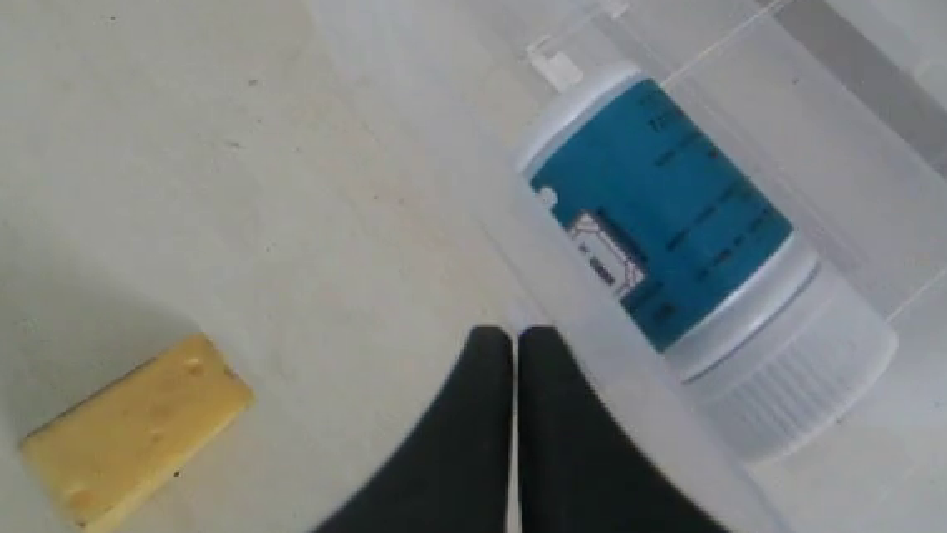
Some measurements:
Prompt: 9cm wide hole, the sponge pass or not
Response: yes

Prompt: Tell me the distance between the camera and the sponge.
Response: I'd estimate 26.9cm.

